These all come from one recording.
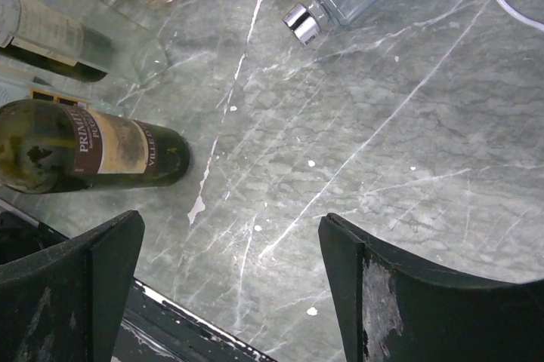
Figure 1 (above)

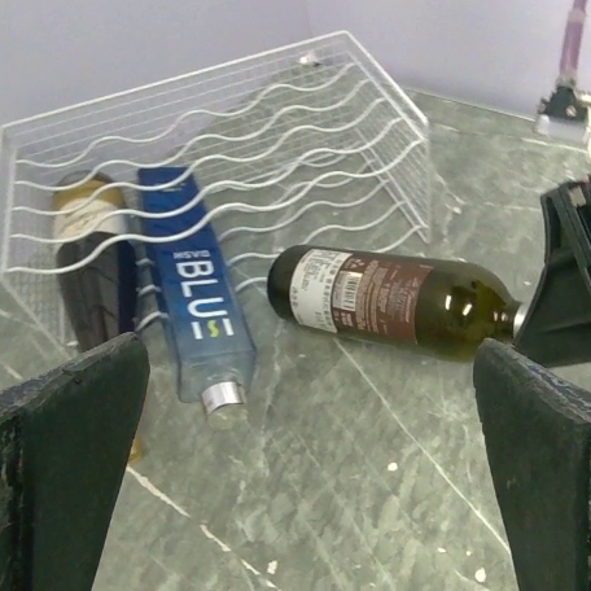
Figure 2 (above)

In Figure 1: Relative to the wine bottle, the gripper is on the right.
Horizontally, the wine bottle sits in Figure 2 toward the right.
